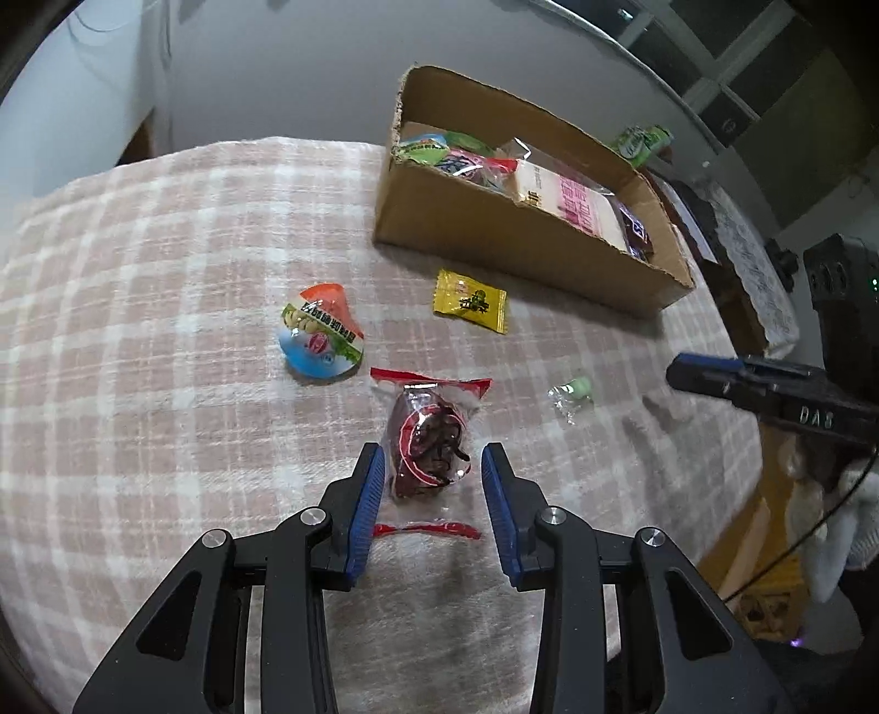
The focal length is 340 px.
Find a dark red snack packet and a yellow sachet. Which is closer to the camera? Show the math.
Dark red snack packet: at (430, 440), depth ~ 12.9 cm
Yellow sachet: at (471, 301), depth ~ 18.9 cm
Depths: 12.9 < 18.9
Closer to the camera: dark red snack packet
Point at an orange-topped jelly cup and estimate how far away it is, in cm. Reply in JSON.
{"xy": [322, 332], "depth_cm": 14.3}
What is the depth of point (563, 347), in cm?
21.5
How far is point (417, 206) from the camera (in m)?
0.16
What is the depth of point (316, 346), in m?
0.14
